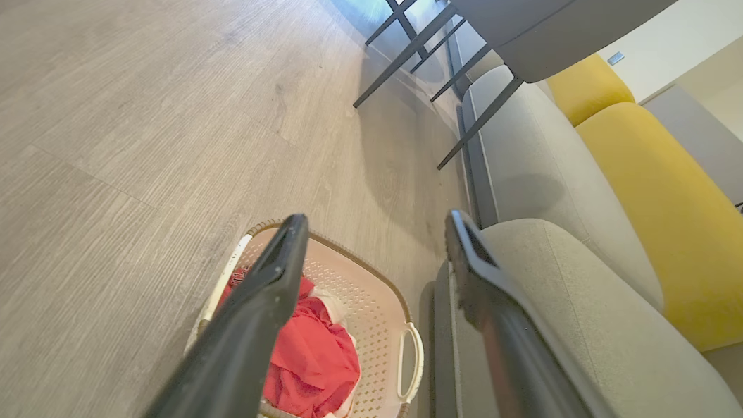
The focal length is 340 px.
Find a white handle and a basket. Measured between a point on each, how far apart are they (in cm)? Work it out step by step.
White handle: pixel (407, 395), depth ≈ 45.8 cm
Basket: pixel (379, 325), depth ≈ 56.1 cm
Difference across the image ≈ 6.5 cm
Depth difference = 56.1 - 45.8 = 10.3 cm
Straight-line distance = sqrt(difference across the image^2 + depth difference^2) = sqrt(6.5^2 + 10.3^2) = 12.2 cm
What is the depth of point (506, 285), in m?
0.081
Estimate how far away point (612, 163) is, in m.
1.651
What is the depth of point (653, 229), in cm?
137.0
